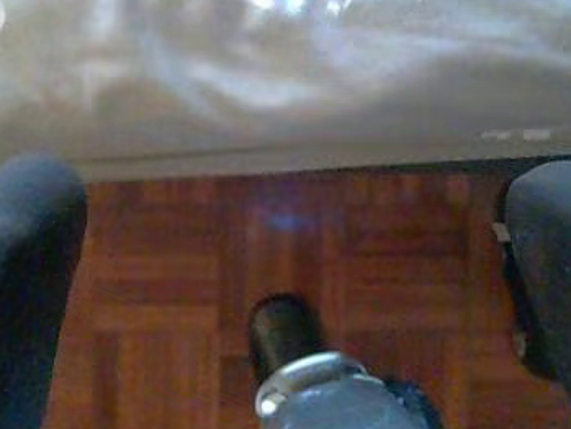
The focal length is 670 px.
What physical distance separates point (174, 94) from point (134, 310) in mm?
485

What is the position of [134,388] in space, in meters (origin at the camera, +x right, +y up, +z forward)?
(-0.161, -0.183, 0.696)

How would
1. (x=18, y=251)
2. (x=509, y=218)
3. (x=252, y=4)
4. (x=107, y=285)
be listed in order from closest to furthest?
(x=18, y=251) → (x=509, y=218) → (x=252, y=4) → (x=107, y=285)

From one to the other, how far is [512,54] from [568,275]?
163 millimetres

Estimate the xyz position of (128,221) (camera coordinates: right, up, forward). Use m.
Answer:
(-0.167, -0.007, 0.680)

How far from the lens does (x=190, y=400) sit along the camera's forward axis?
702 mm

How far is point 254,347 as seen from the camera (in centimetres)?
68.0

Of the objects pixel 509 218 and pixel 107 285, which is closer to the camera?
pixel 509 218

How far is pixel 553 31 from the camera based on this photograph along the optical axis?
0.752 feet

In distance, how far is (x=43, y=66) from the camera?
22.9 cm

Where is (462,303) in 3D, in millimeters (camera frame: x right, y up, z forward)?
(186, -94, 716)

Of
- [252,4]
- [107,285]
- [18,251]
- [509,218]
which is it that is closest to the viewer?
[18,251]

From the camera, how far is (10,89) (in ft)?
0.766

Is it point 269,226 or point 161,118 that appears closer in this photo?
point 161,118

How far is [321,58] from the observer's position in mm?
234

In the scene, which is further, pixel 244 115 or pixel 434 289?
pixel 434 289

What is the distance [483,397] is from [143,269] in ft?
1.272

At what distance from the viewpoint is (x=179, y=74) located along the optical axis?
0.235 meters

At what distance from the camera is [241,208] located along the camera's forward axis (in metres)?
0.688

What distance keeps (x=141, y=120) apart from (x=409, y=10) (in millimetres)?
109

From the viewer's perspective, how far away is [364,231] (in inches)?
27.55

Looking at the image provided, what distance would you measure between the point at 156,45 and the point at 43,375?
0.539ft

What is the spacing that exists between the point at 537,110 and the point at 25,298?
0.228m
